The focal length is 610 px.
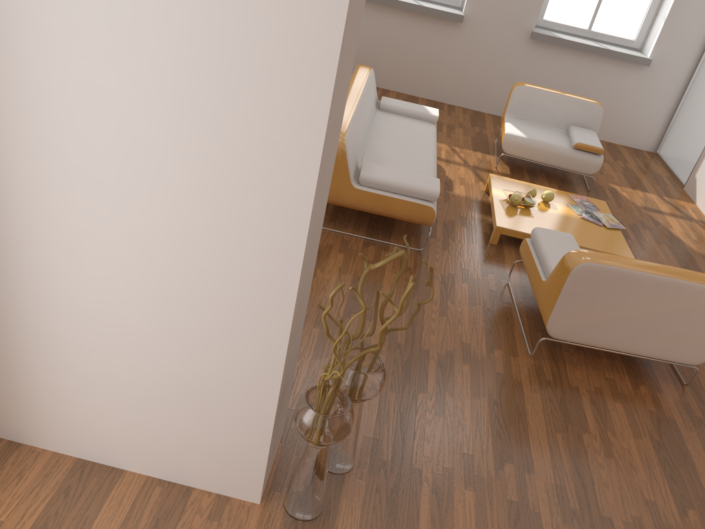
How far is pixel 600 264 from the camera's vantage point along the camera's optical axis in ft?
9.77

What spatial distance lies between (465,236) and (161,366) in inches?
113

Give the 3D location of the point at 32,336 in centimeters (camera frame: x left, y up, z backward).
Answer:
(104, -23, -198)

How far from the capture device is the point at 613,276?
300 centimetres

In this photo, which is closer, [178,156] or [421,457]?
[178,156]

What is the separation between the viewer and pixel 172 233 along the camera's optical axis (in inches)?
67.2

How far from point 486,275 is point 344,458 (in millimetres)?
1979

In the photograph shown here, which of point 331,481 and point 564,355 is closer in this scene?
point 331,481

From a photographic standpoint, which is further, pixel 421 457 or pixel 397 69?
pixel 397 69

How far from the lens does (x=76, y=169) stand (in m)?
1.65

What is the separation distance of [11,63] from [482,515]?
2.19 metres

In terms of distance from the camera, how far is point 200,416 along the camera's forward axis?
2.06 m

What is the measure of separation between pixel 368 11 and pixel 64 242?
595cm

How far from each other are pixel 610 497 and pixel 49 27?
2650 millimetres

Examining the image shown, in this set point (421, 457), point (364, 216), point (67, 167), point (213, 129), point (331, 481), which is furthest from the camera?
point (364, 216)

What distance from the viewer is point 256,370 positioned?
6.28 ft

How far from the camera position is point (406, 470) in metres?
2.51

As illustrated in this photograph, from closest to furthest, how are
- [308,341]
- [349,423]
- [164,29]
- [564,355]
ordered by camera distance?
[164,29] < [349,423] < [308,341] < [564,355]

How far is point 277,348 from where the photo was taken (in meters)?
1.86

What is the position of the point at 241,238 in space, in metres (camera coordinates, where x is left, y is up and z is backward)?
(0.30, 0.07, -1.68)

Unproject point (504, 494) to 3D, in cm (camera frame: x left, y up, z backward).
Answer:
(-62, -94, -250)

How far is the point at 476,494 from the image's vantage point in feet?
8.11

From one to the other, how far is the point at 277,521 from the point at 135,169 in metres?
1.34
